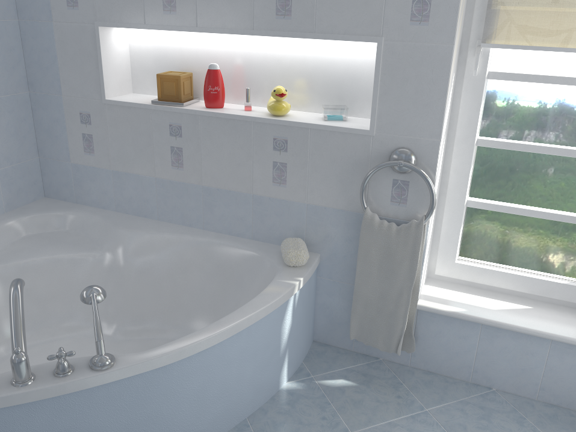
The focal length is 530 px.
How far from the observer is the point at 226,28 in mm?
2110

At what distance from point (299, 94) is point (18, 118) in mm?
1392

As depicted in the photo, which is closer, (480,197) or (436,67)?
(436,67)

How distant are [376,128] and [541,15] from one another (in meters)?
0.67

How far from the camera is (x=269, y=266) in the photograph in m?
2.24

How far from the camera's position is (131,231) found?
2.46 m

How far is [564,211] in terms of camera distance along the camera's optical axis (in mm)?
2053

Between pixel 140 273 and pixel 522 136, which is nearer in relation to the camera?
pixel 522 136

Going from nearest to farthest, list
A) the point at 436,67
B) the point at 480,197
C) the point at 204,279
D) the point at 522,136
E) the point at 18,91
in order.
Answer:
1. the point at 436,67
2. the point at 522,136
3. the point at 480,197
4. the point at 204,279
5. the point at 18,91

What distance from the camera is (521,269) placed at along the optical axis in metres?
2.19

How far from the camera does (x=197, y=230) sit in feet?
8.14

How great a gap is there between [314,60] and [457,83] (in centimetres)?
58

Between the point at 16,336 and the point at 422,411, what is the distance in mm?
1464

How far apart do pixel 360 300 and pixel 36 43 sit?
1907 mm

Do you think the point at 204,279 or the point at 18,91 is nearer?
the point at 204,279

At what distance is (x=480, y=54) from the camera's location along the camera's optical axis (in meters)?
1.96

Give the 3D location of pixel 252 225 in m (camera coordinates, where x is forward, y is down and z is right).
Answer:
(2.38, 0.04, -0.16)

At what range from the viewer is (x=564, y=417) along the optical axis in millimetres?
2058

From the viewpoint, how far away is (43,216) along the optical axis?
8.64ft

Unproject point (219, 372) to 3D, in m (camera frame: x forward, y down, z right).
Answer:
(1.81, 0.53, -0.23)

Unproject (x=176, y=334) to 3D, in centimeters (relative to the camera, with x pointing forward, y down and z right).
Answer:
(240, 53, -50)

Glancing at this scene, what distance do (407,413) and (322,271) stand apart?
2.17 feet

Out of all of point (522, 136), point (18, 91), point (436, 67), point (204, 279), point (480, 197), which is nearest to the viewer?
point (436, 67)
